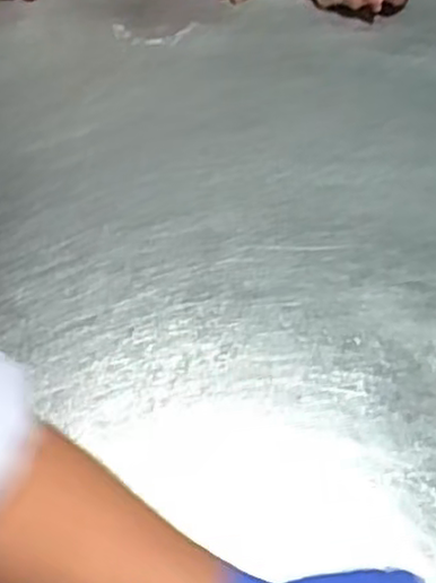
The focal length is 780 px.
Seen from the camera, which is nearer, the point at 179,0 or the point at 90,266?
the point at 90,266

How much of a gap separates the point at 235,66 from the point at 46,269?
0.31 meters

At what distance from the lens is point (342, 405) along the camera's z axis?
56.6 cm

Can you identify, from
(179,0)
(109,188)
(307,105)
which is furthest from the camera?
(179,0)

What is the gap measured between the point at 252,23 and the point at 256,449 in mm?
466

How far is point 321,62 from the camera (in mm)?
775

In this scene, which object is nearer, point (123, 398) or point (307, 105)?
point (123, 398)

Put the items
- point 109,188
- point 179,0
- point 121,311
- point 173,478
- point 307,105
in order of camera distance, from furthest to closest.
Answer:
1. point 179,0
2. point 307,105
3. point 109,188
4. point 121,311
5. point 173,478

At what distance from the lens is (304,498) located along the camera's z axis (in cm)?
52.5

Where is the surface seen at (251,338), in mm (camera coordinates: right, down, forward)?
(24, 36, 591)

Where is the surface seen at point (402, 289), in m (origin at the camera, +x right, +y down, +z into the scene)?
(0.143, -0.001, 0.623)

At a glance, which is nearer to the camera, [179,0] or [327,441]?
[327,441]

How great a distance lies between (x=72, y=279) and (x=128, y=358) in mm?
81

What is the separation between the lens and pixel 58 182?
65.7cm

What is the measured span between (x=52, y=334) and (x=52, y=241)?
86mm

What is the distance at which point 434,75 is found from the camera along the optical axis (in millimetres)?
768

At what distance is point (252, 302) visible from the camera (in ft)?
1.99

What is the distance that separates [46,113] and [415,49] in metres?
0.37

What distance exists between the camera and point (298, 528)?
515 millimetres

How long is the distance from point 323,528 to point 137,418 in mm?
147

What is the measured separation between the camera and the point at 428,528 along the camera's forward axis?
20.60 inches

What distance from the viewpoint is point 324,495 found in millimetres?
526

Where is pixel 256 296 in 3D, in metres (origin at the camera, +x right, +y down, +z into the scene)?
(0.030, 0.004, 0.610)
